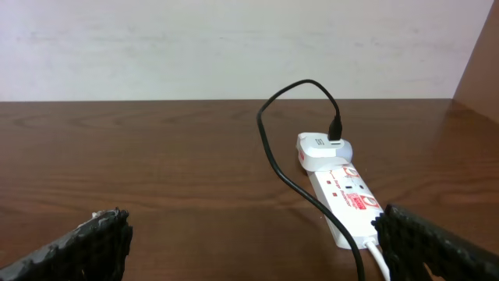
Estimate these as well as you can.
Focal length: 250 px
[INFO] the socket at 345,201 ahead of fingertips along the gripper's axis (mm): 165
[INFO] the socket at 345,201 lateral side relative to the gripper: right
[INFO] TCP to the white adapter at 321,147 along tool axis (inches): 9.2
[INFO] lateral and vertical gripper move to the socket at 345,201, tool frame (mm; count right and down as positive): (112, 116)
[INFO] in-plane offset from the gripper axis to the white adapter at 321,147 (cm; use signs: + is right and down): (9.9, 8.1)
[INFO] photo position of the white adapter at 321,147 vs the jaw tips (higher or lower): higher
